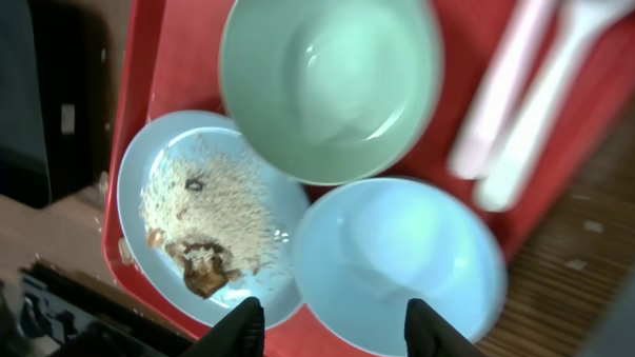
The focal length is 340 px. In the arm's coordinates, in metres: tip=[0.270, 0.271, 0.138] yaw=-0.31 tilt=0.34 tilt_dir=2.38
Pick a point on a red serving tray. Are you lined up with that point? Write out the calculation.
Red serving tray: at (170, 78)
Going straight down, the gripper lands at: (398, 185)
Error right in the picture ~ -0.181 m
Error up in the picture ~ 0.068 m
Picture right, in the arm's axes = (cos(yaw), sin(yaw)) = (cos(-0.31), sin(-0.31)) = (0.952, -0.305)
Picture up, in the arm's axes = (-sin(yaw), cos(yaw)) = (0.305, 0.952)
Move = error right * picture right + error up * picture up = -0.181 * (0.952, -0.305) + 0.068 * (0.305, 0.952) = (-0.152, 0.120) m
Goal = tip + move = (0.270, 0.271) + (-0.152, 0.120) = (0.118, 0.391) m
Length of the move = sqrt((-0.152)**2 + 0.120**2) = 0.194 m
Lined up (within 0.02 m)? 0.194 >= 0.02, so no
